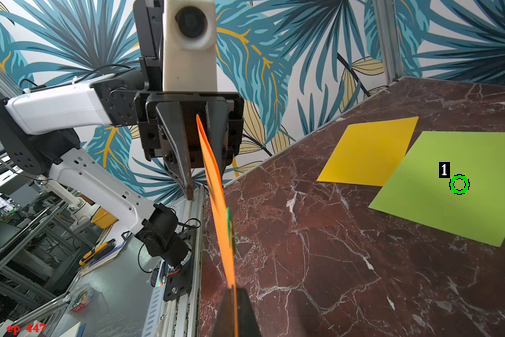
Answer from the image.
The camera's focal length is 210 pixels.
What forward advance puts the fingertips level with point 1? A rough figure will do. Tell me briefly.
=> Point 1 is 22 cm ahead.
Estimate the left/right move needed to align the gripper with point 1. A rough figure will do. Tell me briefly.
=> About 34 cm right.
